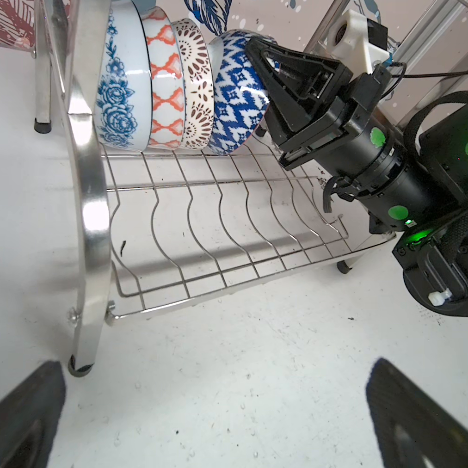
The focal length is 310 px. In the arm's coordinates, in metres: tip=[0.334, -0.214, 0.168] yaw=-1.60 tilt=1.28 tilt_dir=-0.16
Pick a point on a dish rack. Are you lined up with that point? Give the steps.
Dish rack: pixel (92, 212)
Where the gripper would land, going straight down: (112, 456)
Gap right in the picture ~ -0.048 m
Gap up in the picture ~ 0.058 m
Picture right, in the arm's axes = (cos(yaw), sin(yaw)) = (cos(-1.60), sin(-1.60)) = (-0.029, -1.000)
Picture up, in the arm's axes = (-sin(yaw), cos(yaw)) = (1.000, -0.029)
Move = gap right * picture right + gap up * picture up = -0.048 * (-0.029, -1.000) + 0.058 * (1.000, -0.029) = (0.059, 0.046) m
Target = tip + move = (0.334, -0.214) + (0.059, 0.046) = (0.393, -0.168) m
Length of the move = sqrt(0.059**2 + 0.046**2) = 0.075 m
Lined up (within 0.02 m)? 0.075 >= 0.02, so no
